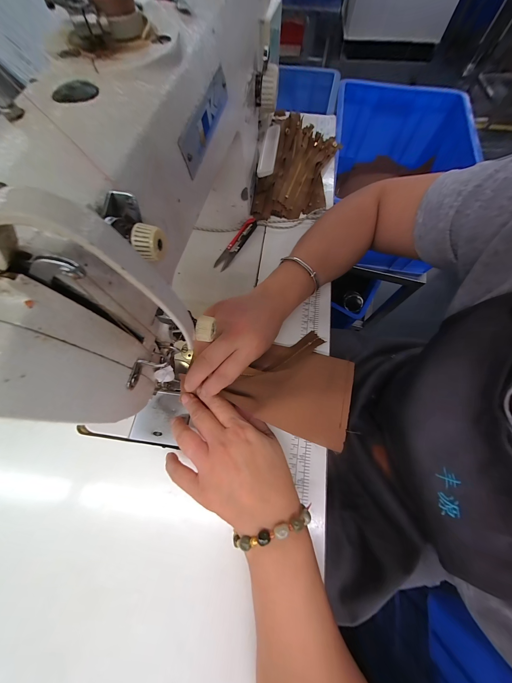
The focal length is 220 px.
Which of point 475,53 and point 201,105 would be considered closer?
point 201,105

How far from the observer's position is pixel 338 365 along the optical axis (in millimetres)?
289

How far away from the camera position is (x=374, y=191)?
290 millimetres

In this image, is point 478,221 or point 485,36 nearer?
point 478,221

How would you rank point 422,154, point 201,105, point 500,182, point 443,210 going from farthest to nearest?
point 422,154 → point 443,210 → point 500,182 → point 201,105

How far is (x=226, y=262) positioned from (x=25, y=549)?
0.478 meters

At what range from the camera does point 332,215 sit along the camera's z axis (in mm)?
308

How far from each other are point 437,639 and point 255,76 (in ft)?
3.178

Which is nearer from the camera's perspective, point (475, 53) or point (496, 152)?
point (496, 152)

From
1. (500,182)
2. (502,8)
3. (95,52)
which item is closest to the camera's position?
(95,52)

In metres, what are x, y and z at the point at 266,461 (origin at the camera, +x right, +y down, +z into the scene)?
(0.010, 0.113, 0.210)

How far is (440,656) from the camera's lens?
0.409 m

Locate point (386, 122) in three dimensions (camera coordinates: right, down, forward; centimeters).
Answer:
(39.3, -65.8, 67.2)

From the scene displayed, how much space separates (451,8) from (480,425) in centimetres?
265.5

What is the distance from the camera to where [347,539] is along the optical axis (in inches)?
12.98

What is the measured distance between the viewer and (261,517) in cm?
18.7

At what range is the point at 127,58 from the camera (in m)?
0.123

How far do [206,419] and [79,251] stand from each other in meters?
0.180

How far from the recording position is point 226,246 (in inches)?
14.29

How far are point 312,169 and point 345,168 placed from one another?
572mm

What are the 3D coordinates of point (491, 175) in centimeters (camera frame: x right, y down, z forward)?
(22.0, -15.5, 20.9)

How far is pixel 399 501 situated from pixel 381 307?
676 mm

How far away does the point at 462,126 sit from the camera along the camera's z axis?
2.136 ft
